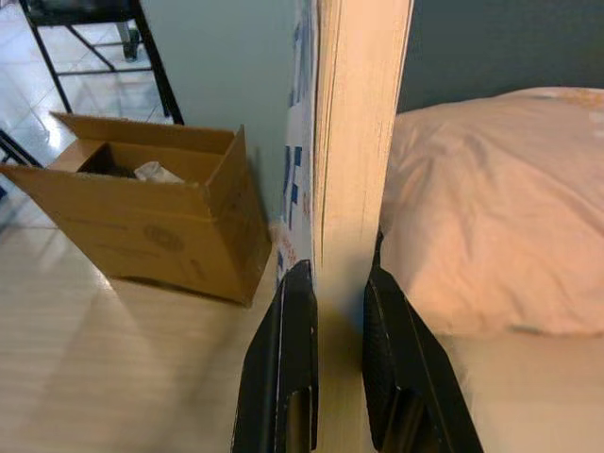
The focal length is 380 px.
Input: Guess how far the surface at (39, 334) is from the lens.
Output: 926 mm
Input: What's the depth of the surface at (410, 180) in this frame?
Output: 450 mm
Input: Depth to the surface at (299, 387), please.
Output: 64 mm
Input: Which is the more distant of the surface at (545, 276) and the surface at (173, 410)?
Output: the surface at (173, 410)
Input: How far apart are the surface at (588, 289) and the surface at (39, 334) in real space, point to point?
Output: 1078 mm
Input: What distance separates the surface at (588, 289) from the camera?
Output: 348 mm
